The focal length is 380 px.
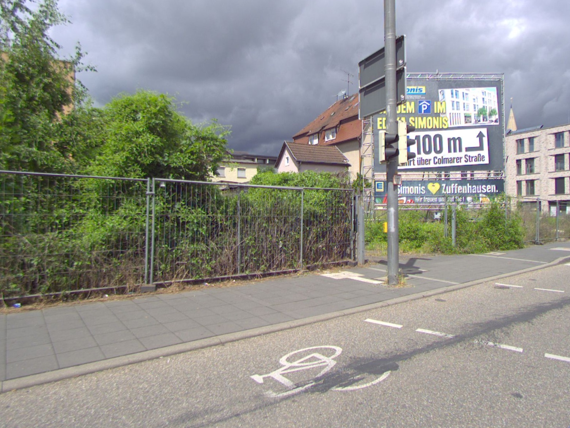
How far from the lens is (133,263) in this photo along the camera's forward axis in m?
7.05

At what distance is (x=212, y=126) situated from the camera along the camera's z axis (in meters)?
7.88

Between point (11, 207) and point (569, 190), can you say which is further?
point (569, 190)

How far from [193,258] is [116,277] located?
54.4 inches

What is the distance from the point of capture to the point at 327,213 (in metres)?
9.66

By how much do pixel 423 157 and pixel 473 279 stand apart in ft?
32.5

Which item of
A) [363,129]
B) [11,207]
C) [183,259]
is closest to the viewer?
[11,207]

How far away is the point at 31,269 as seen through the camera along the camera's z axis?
601 cm

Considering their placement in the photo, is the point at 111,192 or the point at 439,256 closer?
the point at 111,192

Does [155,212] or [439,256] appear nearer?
[155,212]

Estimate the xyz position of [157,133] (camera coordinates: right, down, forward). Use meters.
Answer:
(-2.64, -1.60, 7.99)

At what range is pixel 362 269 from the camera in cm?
928

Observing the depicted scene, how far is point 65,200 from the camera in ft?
25.7

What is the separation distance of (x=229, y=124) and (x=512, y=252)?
415 inches

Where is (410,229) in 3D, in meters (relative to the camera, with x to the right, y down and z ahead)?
(4.77, 0.55, 14.46)

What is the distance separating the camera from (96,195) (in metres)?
7.24

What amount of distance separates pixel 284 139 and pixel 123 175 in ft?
76.3

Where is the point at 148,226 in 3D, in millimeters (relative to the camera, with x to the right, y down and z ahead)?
(-2489, 216, 7077)

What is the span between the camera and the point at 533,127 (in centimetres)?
6114

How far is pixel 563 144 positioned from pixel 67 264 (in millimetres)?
68564

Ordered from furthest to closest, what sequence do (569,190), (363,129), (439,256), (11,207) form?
(569,190)
(363,129)
(439,256)
(11,207)

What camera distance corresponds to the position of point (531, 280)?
8.25m

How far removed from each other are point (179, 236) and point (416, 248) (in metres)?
9.13
